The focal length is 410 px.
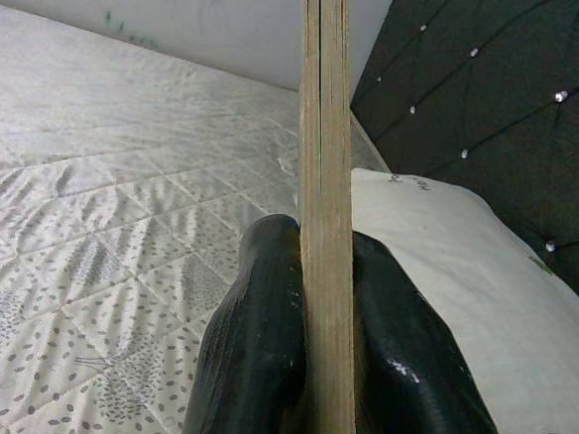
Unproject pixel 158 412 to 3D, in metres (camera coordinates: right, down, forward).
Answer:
(-0.133, 0.198, 0.406)

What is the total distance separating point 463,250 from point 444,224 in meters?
0.060

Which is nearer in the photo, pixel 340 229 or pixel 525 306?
pixel 340 229

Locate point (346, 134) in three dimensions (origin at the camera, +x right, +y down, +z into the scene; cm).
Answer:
(1.0, -1.5, 7.4)

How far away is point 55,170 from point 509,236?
729mm

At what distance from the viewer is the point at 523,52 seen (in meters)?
0.745

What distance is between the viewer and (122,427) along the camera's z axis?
0.385 m

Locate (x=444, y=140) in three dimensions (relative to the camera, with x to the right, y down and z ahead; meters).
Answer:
(0.351, -0.175, 0.913)

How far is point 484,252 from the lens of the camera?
1.793ft

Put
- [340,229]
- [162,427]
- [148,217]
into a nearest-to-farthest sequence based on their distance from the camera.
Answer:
[340,229] < [162,427] < [148,217]

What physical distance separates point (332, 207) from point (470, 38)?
997 millimetres

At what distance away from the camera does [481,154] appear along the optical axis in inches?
31.50

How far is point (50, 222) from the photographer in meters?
0.566

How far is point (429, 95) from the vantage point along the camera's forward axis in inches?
39.26

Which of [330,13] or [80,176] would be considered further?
[80,176]

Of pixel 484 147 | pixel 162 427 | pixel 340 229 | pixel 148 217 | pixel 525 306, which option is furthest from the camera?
pixel 484 147

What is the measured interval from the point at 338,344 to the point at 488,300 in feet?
1.557

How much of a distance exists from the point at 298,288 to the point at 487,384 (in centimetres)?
41.1

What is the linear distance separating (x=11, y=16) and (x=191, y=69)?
50.7 cm

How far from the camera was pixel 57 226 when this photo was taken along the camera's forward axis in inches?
22.17

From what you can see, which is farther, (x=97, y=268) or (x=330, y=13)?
(x=97, y=268)

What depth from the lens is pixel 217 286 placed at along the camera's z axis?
0.573m

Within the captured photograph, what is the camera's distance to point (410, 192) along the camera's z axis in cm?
68.0
